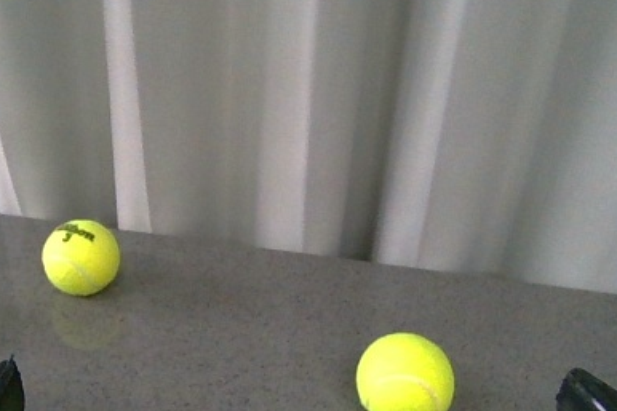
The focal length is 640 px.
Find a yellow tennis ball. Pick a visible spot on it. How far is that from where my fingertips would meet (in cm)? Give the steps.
Where the fingertips would meet: at (276, 382), depth ≈ 10.0 cm
Yellow tennis ball: at (405, 375), depth ≈ 42.9 cm
Forward = object depth − fingertip depth = 42.9 − 10.0 = 32.9 cm
Right of the fingertips ≈ 11.3 cm
Down from the fingertips ≈ 6.9 cm
Distance = √(forward² + right² + down²) = √(32.9² + 11.3² + 6.9²) = 35.5 cm
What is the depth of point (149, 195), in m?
0.66
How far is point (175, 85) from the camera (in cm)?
60.1
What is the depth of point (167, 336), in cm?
54.7
